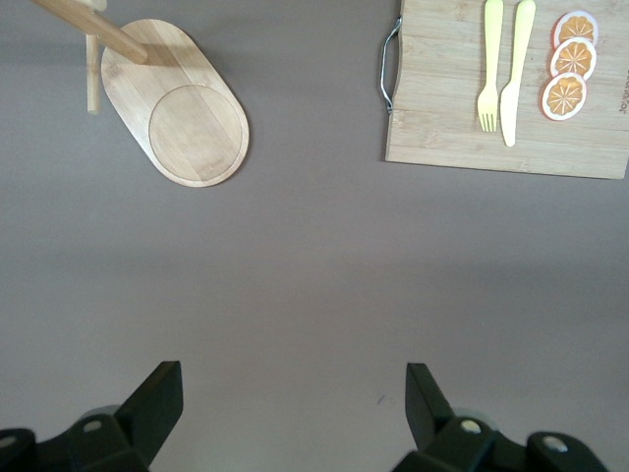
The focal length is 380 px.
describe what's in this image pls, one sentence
A grey surface seen from above with a wooden stand on a teardrop-shaped base at upper left, a wooden board holding a fork, a knife and three orange slices at upper right, and two black gripper fingers at the bottom.
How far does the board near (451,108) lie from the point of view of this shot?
Approximately 48.9 cm
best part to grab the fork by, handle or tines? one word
Handle
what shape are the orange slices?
Round, flat discs
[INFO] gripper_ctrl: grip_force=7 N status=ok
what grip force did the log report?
7 N
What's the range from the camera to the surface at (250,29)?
Approximately 47.6 cm
